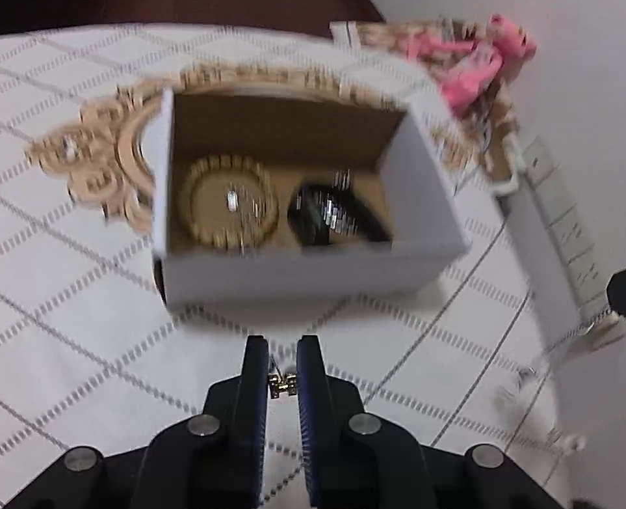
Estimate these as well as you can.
* **the box at pixel (303, 273) depth from viewpoint:** 222 mm
* **more distant: the spot at pixel (487, 286) or the spot at pixel (420, 351):** the spot at pixel (487, 286)
* **true distance the spot at pixel (487, 286) to the box at pixel (303, 273):** 186 mm
* **d_depth(the spot at pixel (346, 235), the spot at pixel (281, 489)):** 92 mm
* **nearer of the spot at pixel (252, 67) and the spot at pixel (253, 484):** the spot at pixel (253, 484)
* **the spot at pixel (379, 47) distance from viewpoint:** 866 mm
* **point-to-point distance the spot at pixel (420, 351)–the spot at pixel (252, 67):** 305 mm
* **the spot at pixel (281, 489) to the spot at pixel (346, 235) straight line:** 183 mm
